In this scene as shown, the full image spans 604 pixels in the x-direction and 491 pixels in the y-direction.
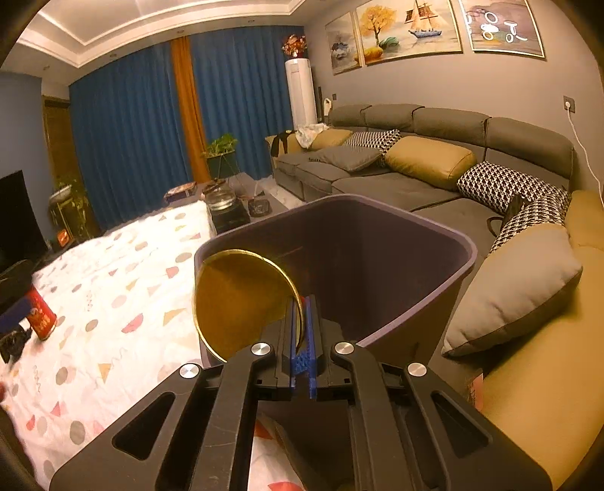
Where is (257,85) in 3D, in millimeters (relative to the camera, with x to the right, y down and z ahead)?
(-616, -2299, 2712)

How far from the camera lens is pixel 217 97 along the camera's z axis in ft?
8.449

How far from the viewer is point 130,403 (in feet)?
0.458

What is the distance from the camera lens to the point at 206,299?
5.26 inches

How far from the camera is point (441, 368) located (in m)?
0.344

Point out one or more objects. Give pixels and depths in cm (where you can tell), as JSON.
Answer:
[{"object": "grey-purple trash bin", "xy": [378, 212], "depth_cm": 28.1}, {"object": "long grey sofa", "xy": [396, 181], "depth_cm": 137.7}, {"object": "grey cushion", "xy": [509, 291]}, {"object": "dark low table", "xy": [233, 212], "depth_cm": 99.9}]

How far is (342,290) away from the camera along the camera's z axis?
38.2 centimetres

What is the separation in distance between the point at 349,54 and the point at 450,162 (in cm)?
200.2

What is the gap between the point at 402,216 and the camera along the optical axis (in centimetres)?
24.5

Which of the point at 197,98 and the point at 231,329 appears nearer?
the point at 231,329

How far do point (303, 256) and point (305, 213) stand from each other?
64 millimetres

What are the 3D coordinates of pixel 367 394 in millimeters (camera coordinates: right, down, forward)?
(19, 43, 57)

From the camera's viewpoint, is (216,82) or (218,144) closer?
(218,144)

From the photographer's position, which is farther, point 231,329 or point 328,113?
point 328,113

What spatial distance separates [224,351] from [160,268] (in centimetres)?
29.0

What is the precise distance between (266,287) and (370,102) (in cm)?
269.2

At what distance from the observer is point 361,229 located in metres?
0.323

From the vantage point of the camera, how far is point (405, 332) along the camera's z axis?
133mm
